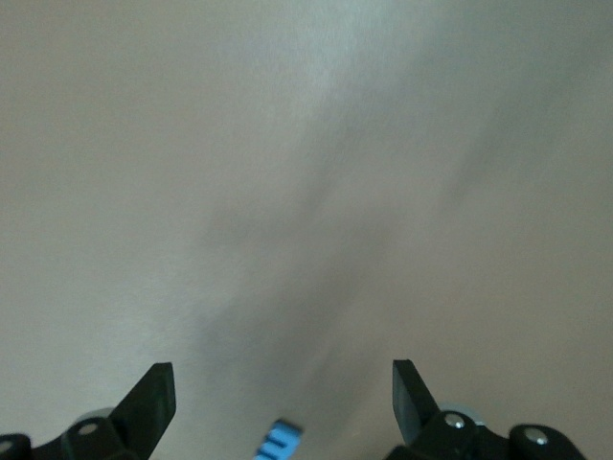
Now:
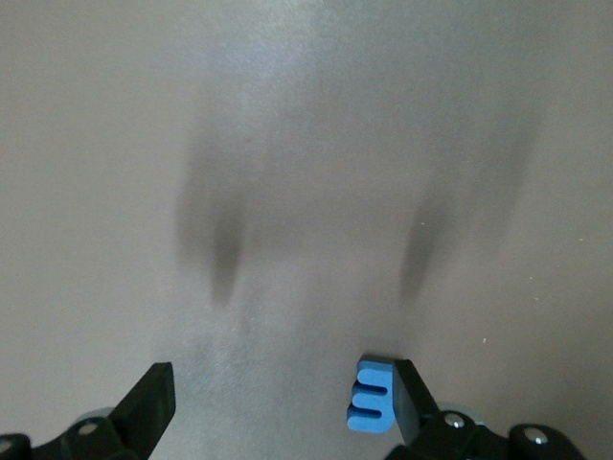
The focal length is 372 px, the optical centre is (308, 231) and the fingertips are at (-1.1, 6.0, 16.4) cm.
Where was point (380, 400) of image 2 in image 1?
[280, 451]
